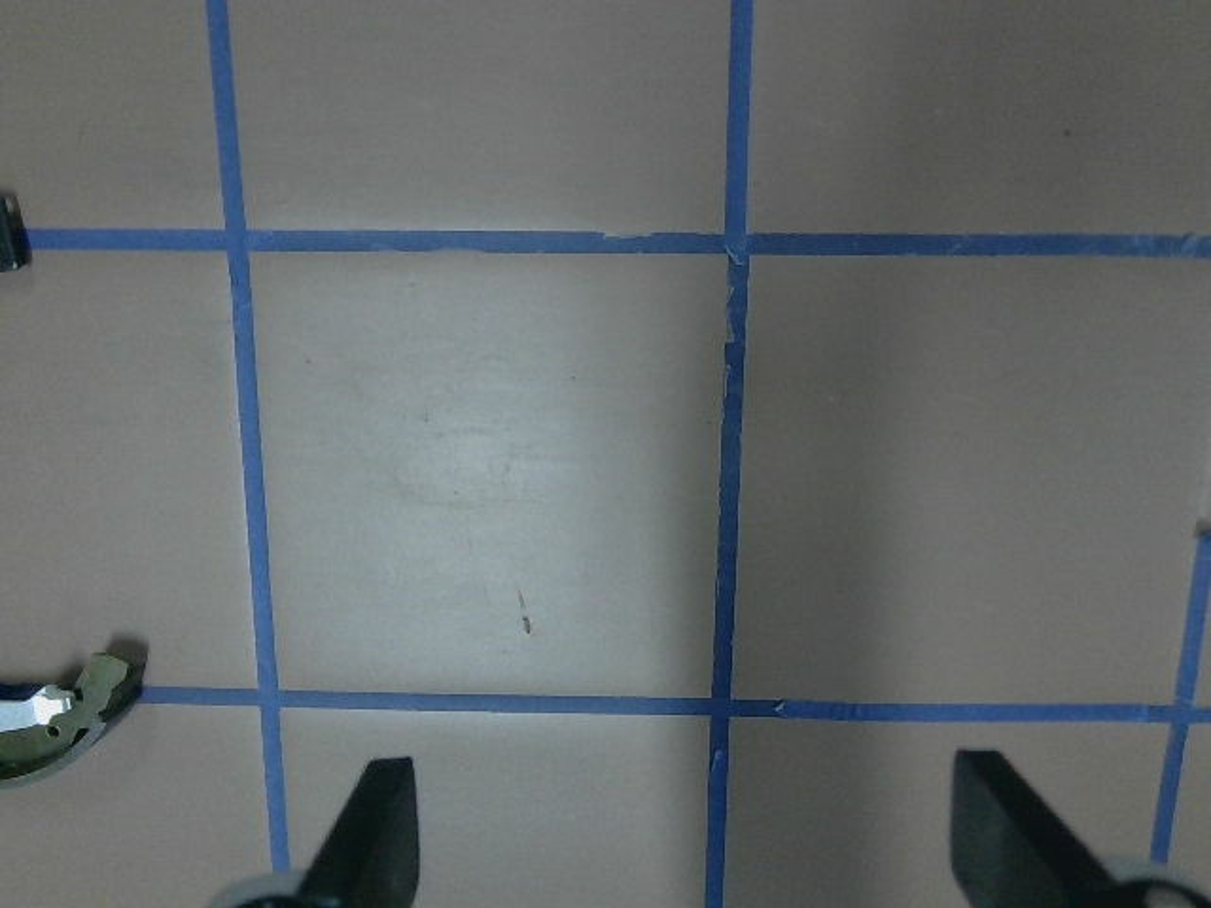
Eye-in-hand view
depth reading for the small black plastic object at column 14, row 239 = 41.8 cm
